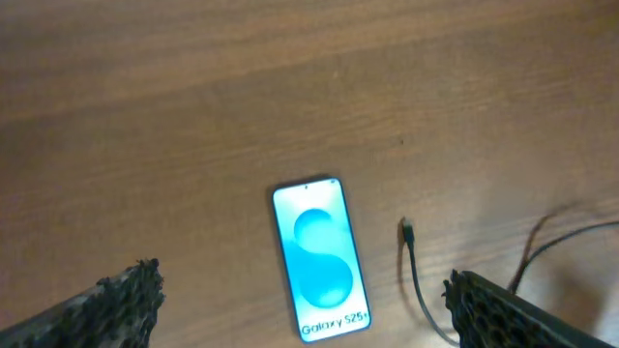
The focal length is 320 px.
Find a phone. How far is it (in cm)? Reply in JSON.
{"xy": [321, 259], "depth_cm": 32.2}
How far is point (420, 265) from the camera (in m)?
0.34
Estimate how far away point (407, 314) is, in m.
0.33
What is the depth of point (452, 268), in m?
0.34
